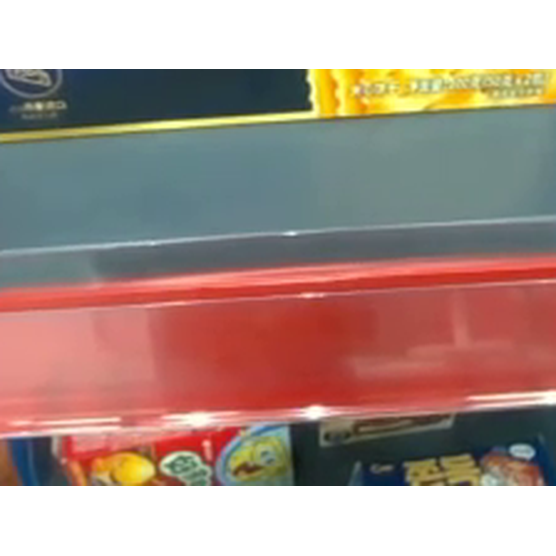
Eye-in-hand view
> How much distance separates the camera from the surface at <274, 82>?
approx. 27 centimeters
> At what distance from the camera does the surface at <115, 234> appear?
approx. 25 centimeters
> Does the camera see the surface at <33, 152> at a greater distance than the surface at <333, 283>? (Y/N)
Y
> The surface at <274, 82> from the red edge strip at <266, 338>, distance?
approx. 9 centimeters
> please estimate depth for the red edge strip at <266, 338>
approx. 23 centimeters
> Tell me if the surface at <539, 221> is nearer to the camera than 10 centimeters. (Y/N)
N
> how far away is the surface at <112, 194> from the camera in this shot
approx. 26 centimeters
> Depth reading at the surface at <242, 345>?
approx. 23 centimeters
